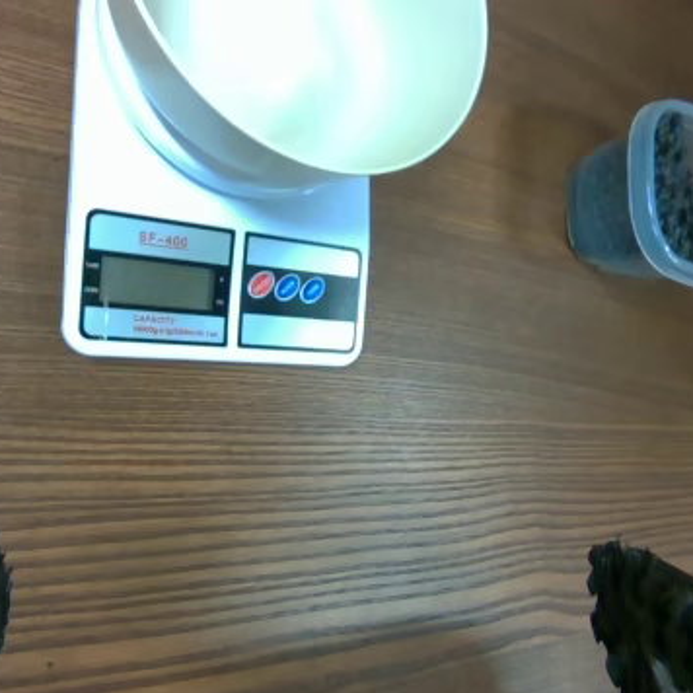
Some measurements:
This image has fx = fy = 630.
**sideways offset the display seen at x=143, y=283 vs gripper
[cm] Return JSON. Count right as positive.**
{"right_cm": -7.5}

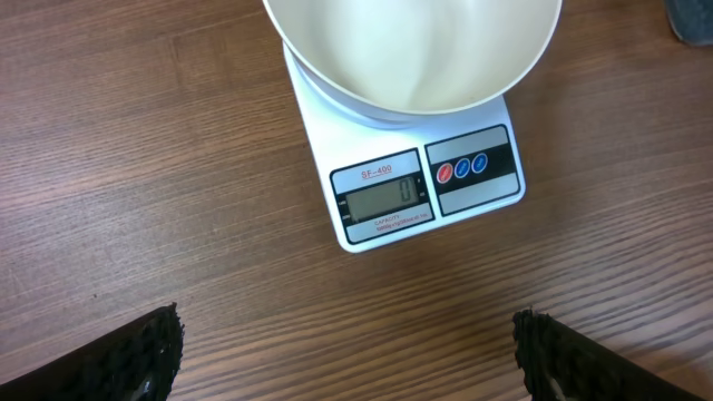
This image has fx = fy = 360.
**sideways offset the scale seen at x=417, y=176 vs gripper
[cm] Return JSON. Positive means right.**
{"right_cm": 4.4}

